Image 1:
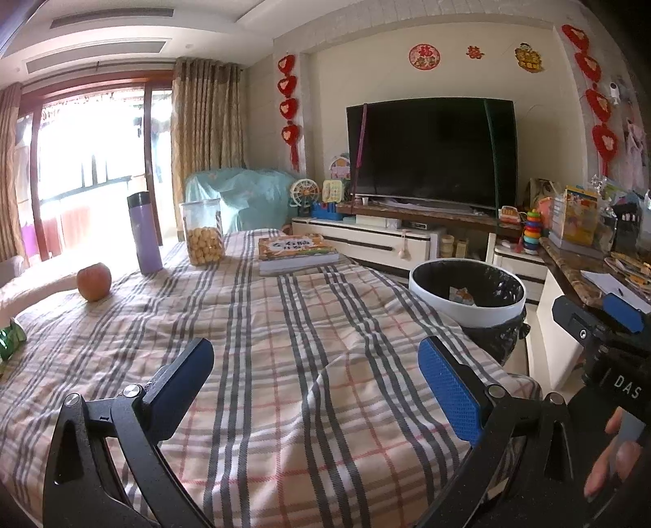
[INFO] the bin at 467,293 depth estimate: 16.1 in
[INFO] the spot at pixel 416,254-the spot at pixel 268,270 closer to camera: The spot at pixel 268,270
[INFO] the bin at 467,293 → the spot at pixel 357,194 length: 60.1 in
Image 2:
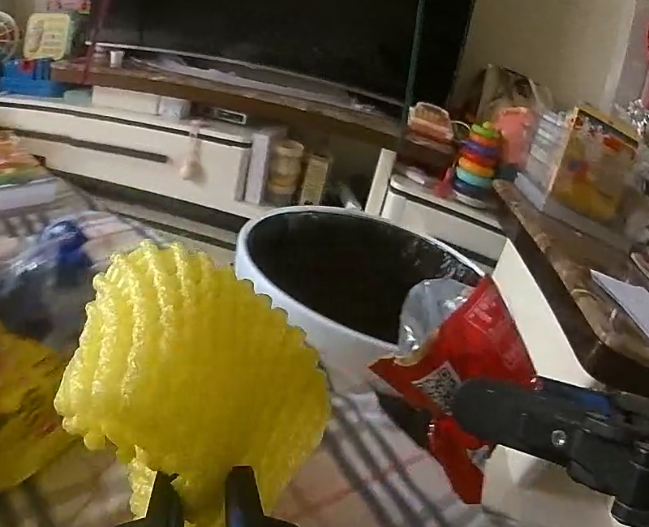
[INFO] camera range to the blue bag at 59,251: 7.8 in
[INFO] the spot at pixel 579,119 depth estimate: 34.8 in
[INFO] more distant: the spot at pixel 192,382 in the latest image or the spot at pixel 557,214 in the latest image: The spot at pixel 557,214 in the latest image
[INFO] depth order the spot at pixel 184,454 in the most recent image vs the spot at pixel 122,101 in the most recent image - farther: The spot at pixel 122,101 in the most recent image
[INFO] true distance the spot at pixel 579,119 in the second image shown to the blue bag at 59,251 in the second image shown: 38.6 in
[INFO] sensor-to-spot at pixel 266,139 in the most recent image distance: 56.3 in
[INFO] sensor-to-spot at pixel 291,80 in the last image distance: 59.3 in
